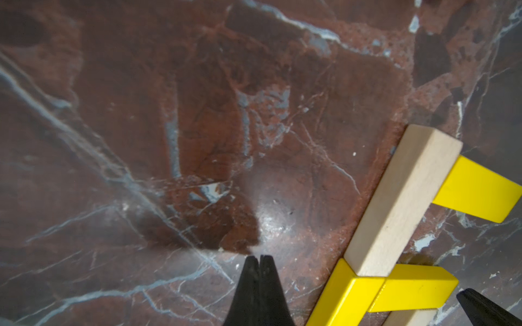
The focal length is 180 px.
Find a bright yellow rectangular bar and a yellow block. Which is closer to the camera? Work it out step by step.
Bright yellow rectangular bar: pixel (417, 287), depth: about 13.9 cm
Yellow block: pixel (348, 293), depth: about 11.7 cm
Depths: 11.7 < 13.9
Closer to the camera: yellow block
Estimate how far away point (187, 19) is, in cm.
6.4
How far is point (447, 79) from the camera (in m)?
0.10
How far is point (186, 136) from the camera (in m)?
0.08
